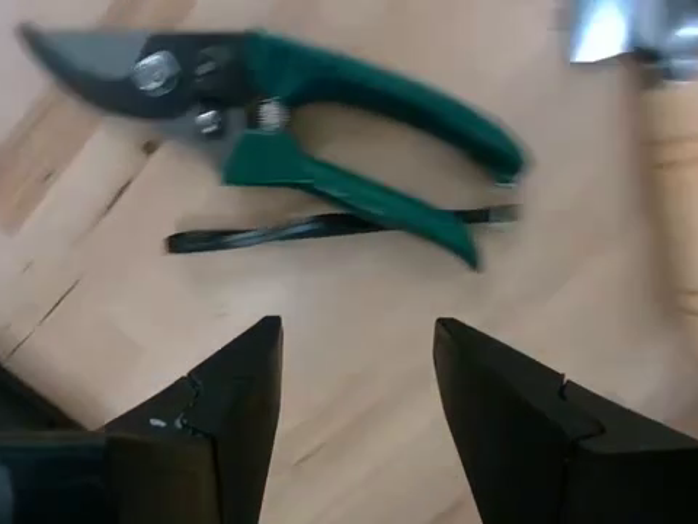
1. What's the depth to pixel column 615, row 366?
18.8 cm
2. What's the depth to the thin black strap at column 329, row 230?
16.5 cm
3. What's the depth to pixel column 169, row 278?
17.6 cm
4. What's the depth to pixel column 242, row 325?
18.3 cm
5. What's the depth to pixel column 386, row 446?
20.0 cm
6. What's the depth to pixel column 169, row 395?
6.7 cm
